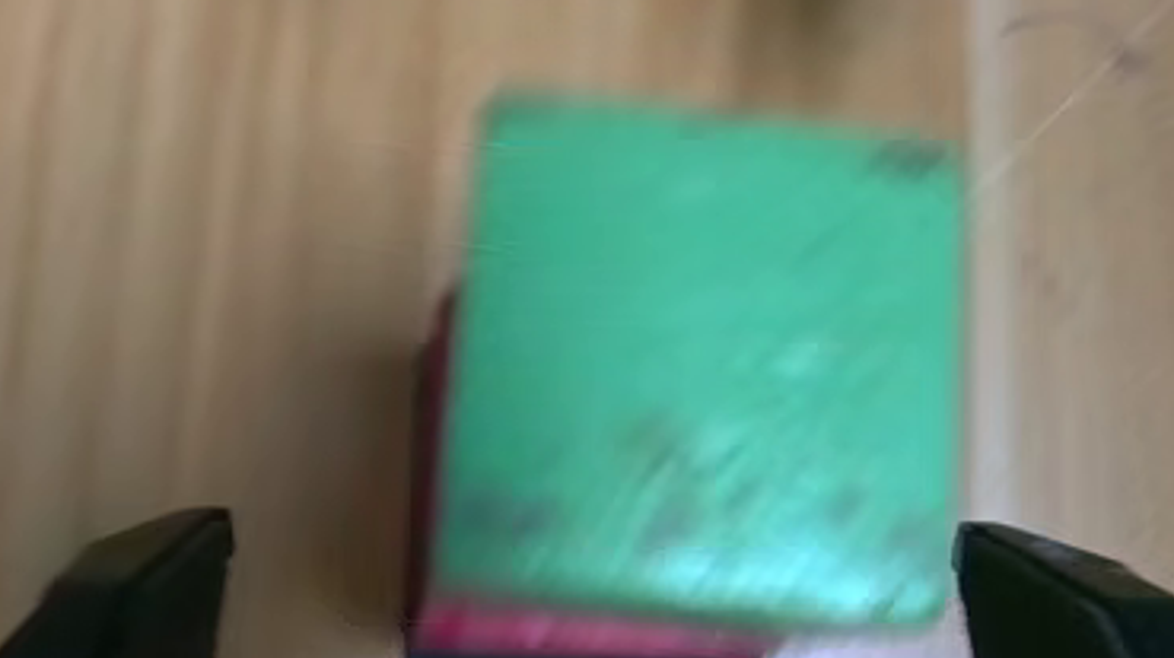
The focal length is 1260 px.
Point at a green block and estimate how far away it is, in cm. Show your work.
Position in the image: (707, 386)
Edge pixels: (455, 340), (955, 396)
Apparent size = √((955 − 455)² + (396 − 340)²) = 503 px
Real size ≈ 4.1 cm
Distance = focal length × real size / apparent size = 1260 × 4.1 / 503 = 10.3 cm
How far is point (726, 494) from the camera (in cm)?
10.1
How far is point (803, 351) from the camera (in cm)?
10.3
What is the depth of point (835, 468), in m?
0.102
